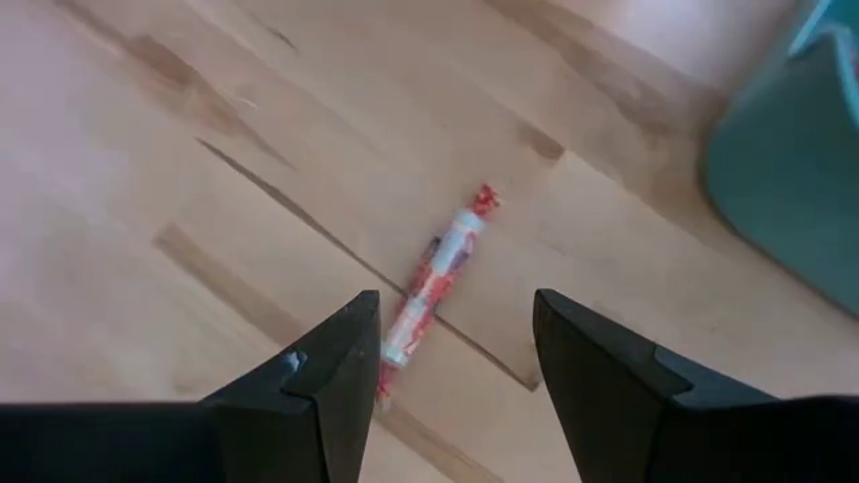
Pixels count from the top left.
Prompt: What is the projected distance from the fingertips to the teal bin at (783,149) along the approach direction? Answer in a sentence.
Response: In the pointing direction, the distance still to close between the jaws and the teal bin at (783,149) is 0.032 meters.

Prompt: Alignment to the teal bin at (783,149), two components please: lateral and vertical. Answer in a sentence.
Response: You point straight at the teal bin at (783,149) after moving 0.094 meters right and 0.036 meters up.

